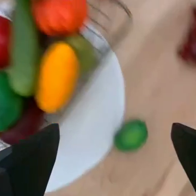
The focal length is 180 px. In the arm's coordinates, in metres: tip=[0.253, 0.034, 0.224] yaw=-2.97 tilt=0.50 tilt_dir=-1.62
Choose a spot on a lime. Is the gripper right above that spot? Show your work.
Lime: pixel (131, 135)
Where the gripper would land: (91, 126)
Error right in the picture ≈ 0.063 m
Error up in the picture ≈ -0.015 m
Picture right, in the arm's axes = (cos(yaw), sin(yaw)) = (cos(-2.97), sin(-2.97)) = (-0.985, -0.171)
Picture up, in the arm's axes = (-sin(yaw), cos(yaw)) = (0.171, -0.985)
Move = error right · picture right + error up · picture up = 0.063 · (-0.985, -0.171) + (-0.015) · (0.171, -0.985) = (-0.065, 0.004) m
New position = tip + move = (0.253, 0.034) + (-0.065, 0.004) = (0.188, 0.038) m
Distance to move = √((-0.065)² + 0.004²) = 0.065 m
Lined up (within 0.02 m)? 0.065 ≥ 0.02, so no
